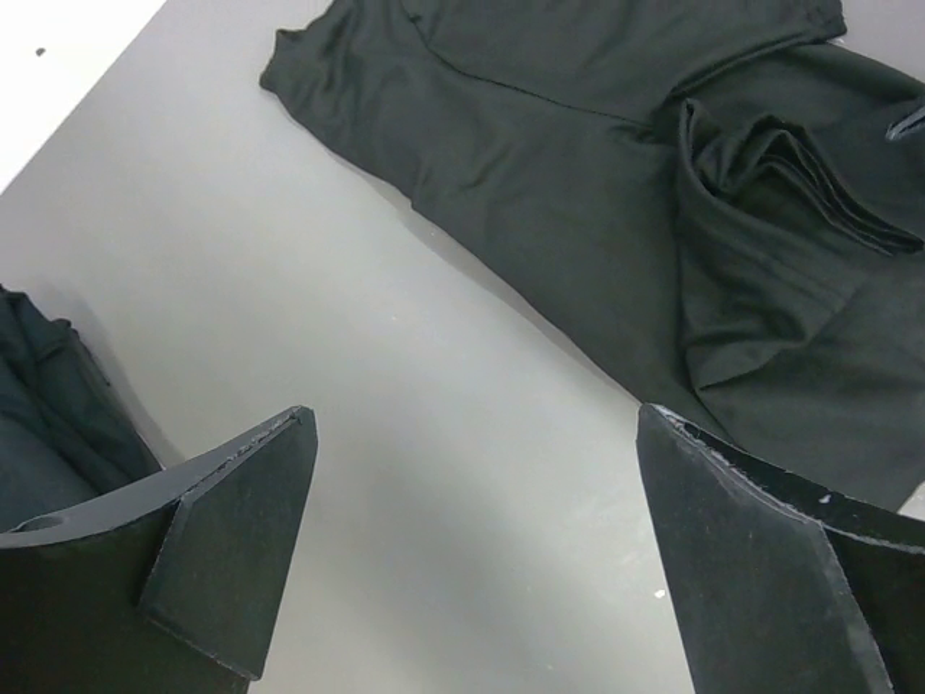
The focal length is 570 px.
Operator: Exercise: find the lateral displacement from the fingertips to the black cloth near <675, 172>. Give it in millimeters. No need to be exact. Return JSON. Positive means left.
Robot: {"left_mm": -96}
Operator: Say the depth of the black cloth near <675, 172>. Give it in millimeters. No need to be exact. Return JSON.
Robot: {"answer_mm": 268}
